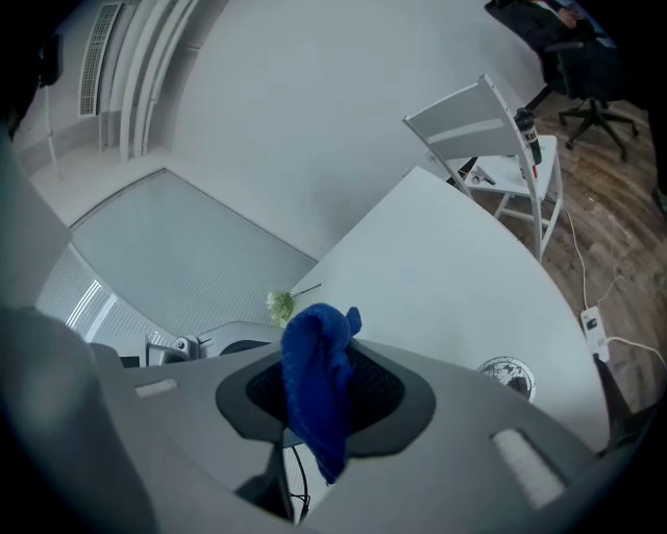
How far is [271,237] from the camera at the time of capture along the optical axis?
132.6 cm

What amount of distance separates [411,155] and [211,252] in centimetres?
159.9

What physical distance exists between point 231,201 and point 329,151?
91.1 centimetres

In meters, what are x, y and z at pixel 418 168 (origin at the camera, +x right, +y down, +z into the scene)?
(0.230, -0.254, 0.352)

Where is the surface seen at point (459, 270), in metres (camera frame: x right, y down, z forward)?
(0.160, 0.009, 0.167)

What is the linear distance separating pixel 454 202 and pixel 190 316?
1132mm

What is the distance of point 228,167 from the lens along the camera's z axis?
3.383ft

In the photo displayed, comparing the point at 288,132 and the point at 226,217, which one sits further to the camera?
the point at 226,217

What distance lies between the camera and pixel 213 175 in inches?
41.58

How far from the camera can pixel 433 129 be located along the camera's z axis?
0.365m

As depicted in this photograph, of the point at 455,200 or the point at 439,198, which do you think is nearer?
the point at 455,200

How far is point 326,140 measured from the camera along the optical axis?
37.15 inches

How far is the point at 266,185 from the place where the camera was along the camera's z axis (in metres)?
1.120

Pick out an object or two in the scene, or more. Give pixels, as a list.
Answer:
- blue cloth [315, 356]

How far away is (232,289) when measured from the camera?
894 millimetres

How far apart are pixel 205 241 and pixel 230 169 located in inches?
24.57

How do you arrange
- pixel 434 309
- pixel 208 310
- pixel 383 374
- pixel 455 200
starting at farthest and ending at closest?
pixel 208 310 > pixel 455 200 > pixel 434 309 > pixel 383 374

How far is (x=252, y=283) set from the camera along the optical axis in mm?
1000
